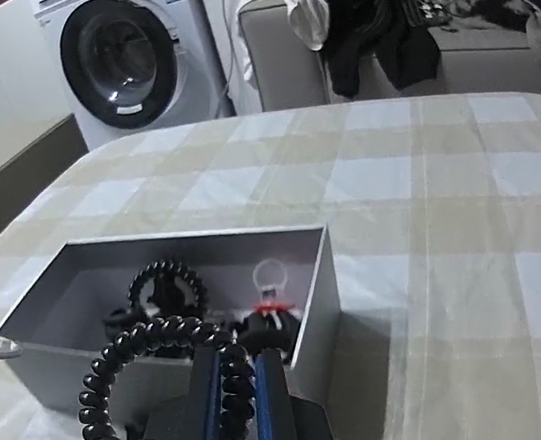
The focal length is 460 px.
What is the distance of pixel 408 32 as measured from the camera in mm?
1095

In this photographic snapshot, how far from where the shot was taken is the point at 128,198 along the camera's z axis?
19.10 inches

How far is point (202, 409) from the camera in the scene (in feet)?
0.29

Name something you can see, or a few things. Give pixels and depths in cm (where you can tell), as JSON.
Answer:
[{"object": "grey open box", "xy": [311, 321], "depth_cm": 19.7}, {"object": "black spiral hair tie", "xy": [152, 359]}]

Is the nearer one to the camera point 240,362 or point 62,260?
point 240,362

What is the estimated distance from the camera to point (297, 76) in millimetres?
1140

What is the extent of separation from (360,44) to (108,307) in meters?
0.97

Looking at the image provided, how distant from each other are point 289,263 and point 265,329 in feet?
0.14

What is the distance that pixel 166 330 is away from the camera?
0.426ft

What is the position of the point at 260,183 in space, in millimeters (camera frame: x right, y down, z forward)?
(-9, -35, 439)

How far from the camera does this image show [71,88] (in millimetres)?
1478

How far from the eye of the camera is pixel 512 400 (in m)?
0.19

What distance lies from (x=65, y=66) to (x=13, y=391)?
1.43 meters

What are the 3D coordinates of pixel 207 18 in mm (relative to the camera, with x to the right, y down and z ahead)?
(-190, -636, 1336)

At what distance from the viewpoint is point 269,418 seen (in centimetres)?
8.6

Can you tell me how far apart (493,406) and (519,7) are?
1203 mm

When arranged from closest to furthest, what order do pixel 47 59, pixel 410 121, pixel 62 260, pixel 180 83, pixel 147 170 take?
pixel 62 260 < pixel 410 121 < pixel 147 170 < pixel 180 83 < pixel 47 59

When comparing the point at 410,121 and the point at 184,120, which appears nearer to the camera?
the point at 410,121
